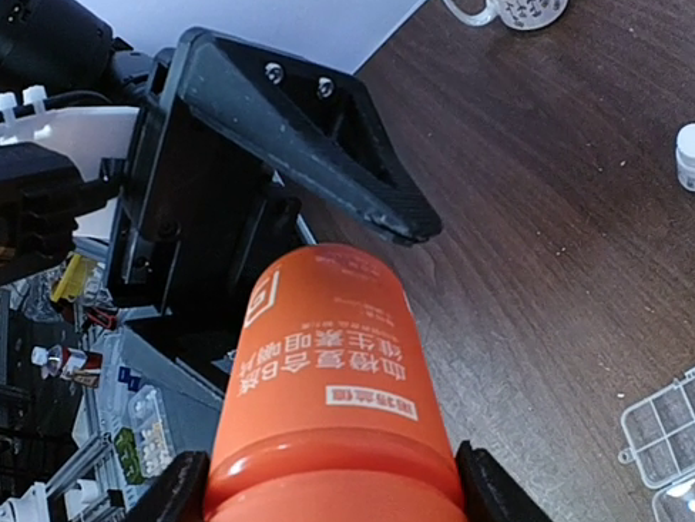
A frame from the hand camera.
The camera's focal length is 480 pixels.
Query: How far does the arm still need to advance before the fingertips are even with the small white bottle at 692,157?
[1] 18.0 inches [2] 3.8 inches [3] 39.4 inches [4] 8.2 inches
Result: 4
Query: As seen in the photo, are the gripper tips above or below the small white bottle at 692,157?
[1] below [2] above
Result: 1
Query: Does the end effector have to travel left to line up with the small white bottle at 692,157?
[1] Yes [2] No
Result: 2
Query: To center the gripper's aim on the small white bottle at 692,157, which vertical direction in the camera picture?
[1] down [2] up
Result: 2
